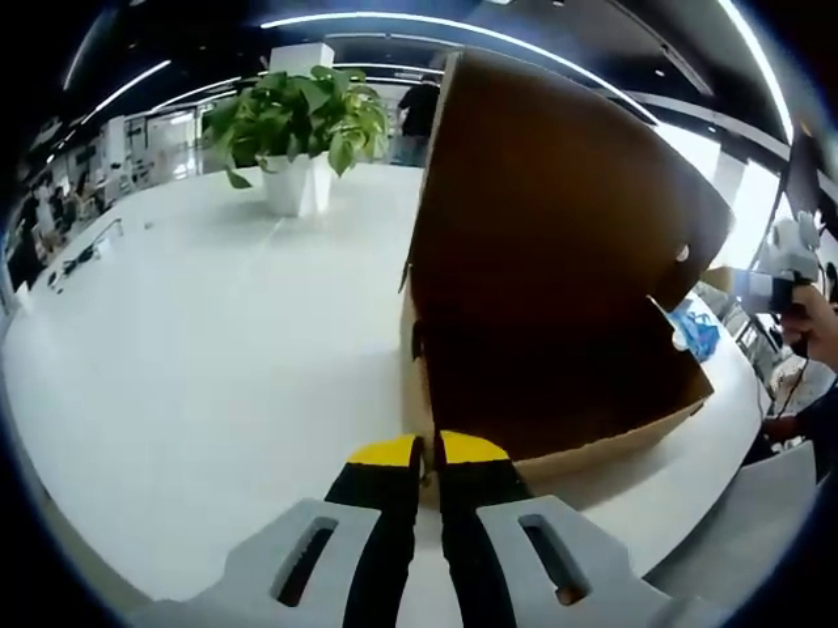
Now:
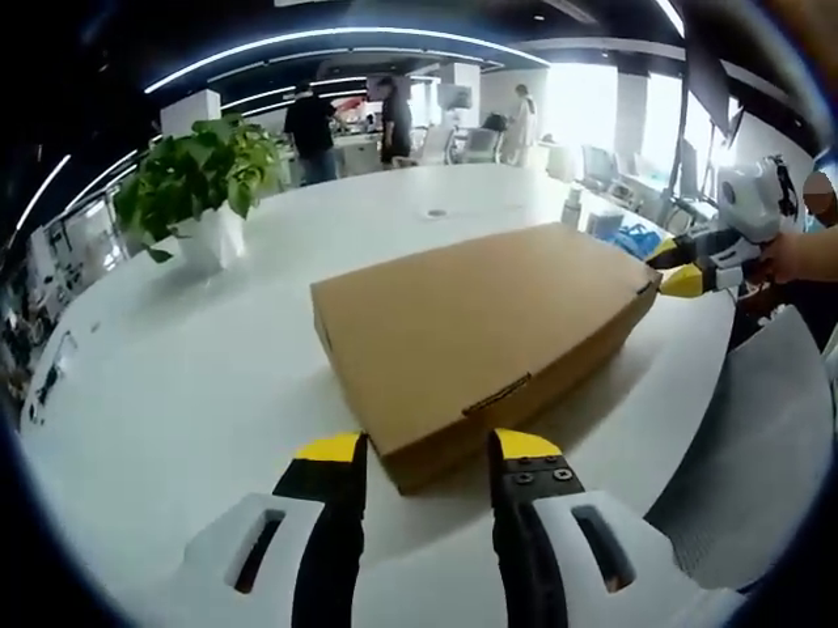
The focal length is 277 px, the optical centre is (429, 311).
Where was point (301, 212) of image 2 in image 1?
[392, 189]
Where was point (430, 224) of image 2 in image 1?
hidden
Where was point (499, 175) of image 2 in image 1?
hidden
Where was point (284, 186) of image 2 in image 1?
[374, 159]
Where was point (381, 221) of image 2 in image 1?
hidden
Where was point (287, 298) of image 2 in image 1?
[359, 270]
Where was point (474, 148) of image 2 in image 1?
hidden
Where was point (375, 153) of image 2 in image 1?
hidden
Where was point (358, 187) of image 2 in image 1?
hidden
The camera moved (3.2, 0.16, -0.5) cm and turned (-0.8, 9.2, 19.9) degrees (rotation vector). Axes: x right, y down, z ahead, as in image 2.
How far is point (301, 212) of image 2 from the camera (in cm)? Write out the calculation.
Same point in image 1: (392, 189)
Lens distortion: too large to triangulate
Depth ≈ 64.6 cm
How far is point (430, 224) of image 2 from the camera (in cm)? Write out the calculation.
Same point in image 1: hidden, so can't triangulate
Depth ≈ 53.3 cm
